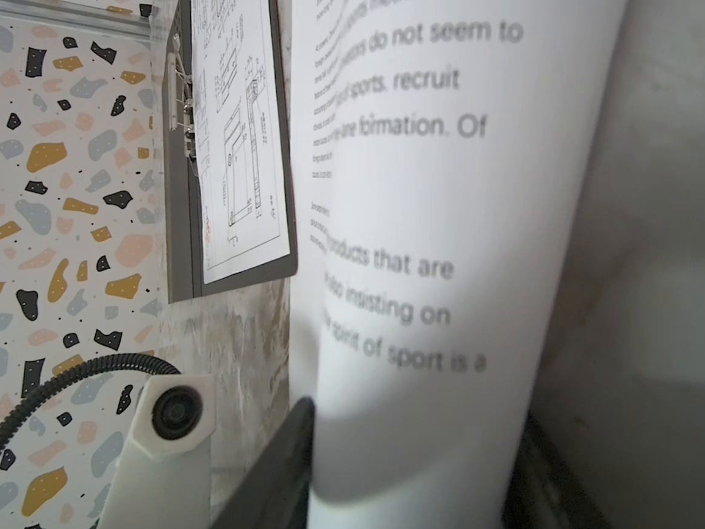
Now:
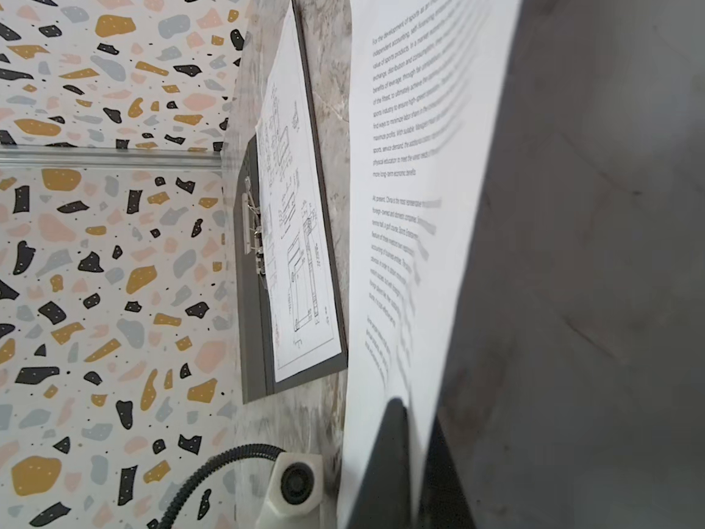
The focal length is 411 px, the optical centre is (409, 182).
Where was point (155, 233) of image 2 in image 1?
[64, 105]
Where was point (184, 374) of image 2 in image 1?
[101, 267]
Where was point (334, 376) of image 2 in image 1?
[278, 282]
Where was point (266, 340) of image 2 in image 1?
[195, 236]
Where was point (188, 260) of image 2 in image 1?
[106, 141]
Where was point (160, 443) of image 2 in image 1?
[72, 337]
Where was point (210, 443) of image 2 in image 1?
[132, 339]
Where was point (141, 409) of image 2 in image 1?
[48, 300]
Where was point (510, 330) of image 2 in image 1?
[626, 231]
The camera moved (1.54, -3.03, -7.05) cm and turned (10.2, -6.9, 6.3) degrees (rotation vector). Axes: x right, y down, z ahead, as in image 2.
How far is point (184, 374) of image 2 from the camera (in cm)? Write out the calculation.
In image 1: (101, 267)
Lens distortion: small, but non-square pixels can throw off triangulation
Depth ≈ 81.6 cm
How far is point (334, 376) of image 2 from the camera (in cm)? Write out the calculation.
In image 1: (278, 282)
Lens distortion: small, but non-square pixels can throw off triangulation
Depth ≈ 28.6 cm
